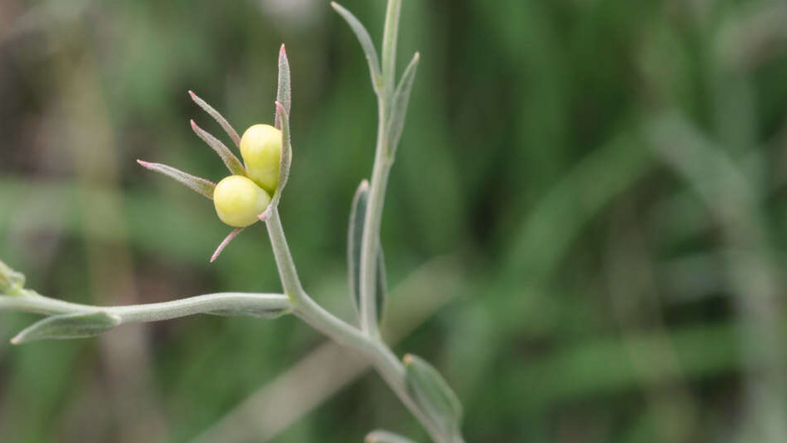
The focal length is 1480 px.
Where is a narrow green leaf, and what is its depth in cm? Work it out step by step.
Pixel: (358, 253)
Edge pixels: (358, 184), (361, 314)
Span in pixels = sqrt((361 - 358)^2 + (314 - 184)^2) = 130 px
True span: about 1.6 cm
Depth = focal length * true span / span in pixels = 1480 * 1.6 / 130 = 18.2 cm
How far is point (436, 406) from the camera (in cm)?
16.9
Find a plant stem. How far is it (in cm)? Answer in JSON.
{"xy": [381, 145], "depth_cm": 15.8}
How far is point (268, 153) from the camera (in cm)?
14.5
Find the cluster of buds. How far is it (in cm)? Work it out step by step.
Pixel: (246, 168)
Edge pixels: (211, 261), (286, 56)
Span in pixels = sqrt((286 - 211)^2 + (261 - 56)^2) = 218 px
True span: about 2.1 cm
Depth = focal length * true span / span in pixels = 1480 * 2.1 / 218 = 14.3 cm
